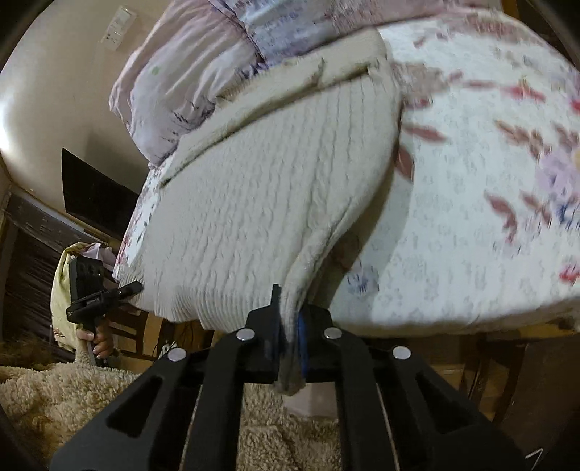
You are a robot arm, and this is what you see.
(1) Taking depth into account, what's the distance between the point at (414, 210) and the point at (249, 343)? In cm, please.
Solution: 11.1cm
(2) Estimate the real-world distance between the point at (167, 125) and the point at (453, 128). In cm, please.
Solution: 63.4cm
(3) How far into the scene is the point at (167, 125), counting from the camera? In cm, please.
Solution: 49.4cm
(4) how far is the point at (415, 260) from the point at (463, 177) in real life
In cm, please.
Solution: 6.0cm
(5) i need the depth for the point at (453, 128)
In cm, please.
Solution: 11.1cm
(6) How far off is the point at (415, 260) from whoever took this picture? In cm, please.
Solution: 10.7cm
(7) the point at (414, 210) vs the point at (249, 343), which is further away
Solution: the point at (414, 210)
